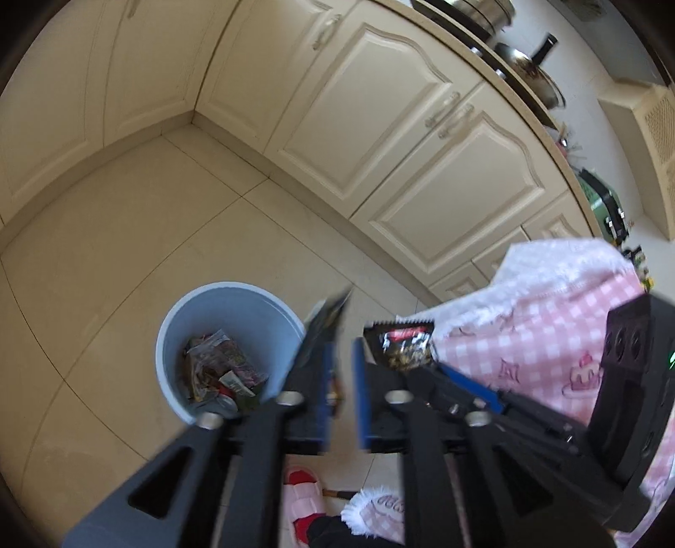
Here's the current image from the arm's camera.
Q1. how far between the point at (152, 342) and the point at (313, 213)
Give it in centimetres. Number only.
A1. 72.0

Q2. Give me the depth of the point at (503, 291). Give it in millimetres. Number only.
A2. 290

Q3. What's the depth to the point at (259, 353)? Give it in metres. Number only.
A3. 0.520

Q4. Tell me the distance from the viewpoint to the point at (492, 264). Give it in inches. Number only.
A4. 31.7

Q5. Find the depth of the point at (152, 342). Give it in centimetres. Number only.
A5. 46.6

